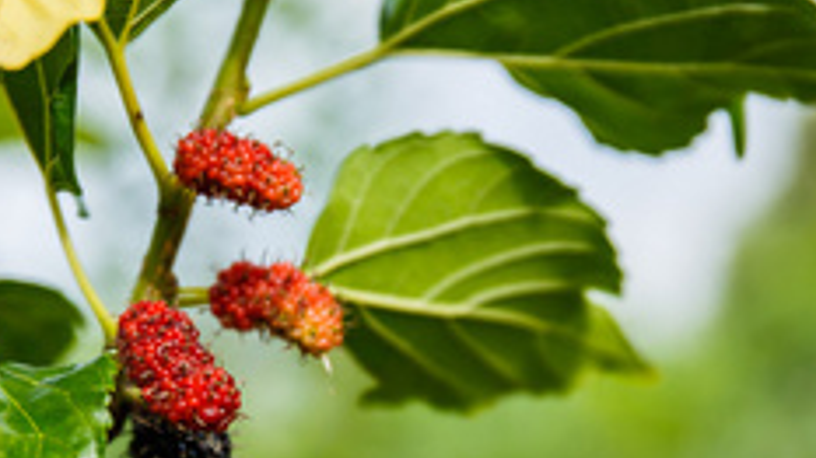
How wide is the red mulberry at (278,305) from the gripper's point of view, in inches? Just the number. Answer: 0.4
